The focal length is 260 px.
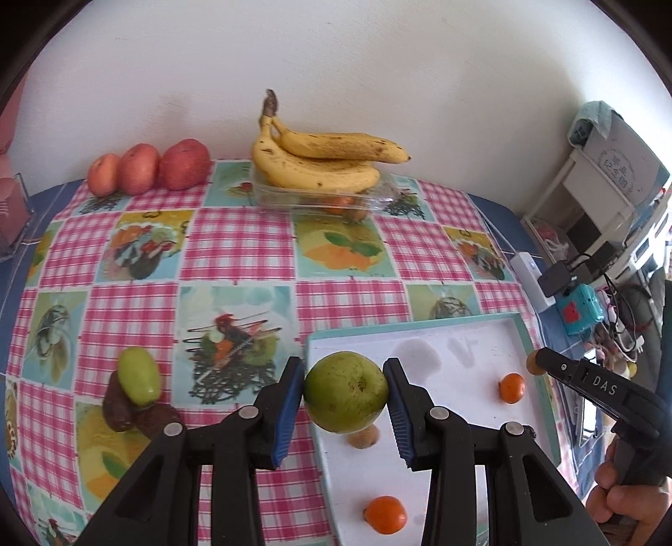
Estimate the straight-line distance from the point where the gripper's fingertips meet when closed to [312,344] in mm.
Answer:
94

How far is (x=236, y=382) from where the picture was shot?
0.646 ft

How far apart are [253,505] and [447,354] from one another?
10.11 inches

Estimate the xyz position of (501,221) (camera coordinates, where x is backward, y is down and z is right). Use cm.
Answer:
(-47.8, -16.5, 36.0)

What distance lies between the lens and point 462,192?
481 mm

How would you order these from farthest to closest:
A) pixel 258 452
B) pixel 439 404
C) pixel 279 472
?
pixel 439 404 → pixel 279 472 → pixel 258 452

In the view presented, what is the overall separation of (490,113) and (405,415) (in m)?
0.53

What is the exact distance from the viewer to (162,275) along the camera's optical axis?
8.58 inches

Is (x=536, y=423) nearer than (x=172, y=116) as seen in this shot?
Yes

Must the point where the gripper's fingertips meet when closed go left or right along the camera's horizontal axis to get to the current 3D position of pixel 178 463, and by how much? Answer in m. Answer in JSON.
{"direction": "left", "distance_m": 0.044}

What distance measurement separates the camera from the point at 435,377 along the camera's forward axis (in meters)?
0.24

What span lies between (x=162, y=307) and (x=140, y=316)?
0.03 m

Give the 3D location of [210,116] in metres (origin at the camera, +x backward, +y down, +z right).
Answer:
(-0.285, -0.272, -0.198)

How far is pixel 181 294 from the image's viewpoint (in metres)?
0.22

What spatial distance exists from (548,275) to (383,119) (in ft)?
1.24

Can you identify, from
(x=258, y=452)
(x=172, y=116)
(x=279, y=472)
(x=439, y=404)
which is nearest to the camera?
(x=258, y=452)

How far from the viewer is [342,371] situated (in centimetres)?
9.7

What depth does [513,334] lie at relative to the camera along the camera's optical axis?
296mm

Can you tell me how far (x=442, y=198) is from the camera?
437 millimetres

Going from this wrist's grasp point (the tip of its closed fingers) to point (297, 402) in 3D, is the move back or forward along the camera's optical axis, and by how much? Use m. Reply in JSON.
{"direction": "back", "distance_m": 0.036}

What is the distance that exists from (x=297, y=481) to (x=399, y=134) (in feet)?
1.62

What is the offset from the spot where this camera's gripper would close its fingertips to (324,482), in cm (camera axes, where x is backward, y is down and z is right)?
(-2.3, 10.3, -1.2)

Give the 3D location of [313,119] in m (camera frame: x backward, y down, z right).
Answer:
(-0.329, -0.273, -0.042)

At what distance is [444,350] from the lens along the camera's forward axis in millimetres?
262

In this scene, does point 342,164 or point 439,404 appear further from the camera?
point 342,164

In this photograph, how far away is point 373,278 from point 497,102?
431 mm

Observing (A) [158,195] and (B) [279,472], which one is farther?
(A) [158,195]
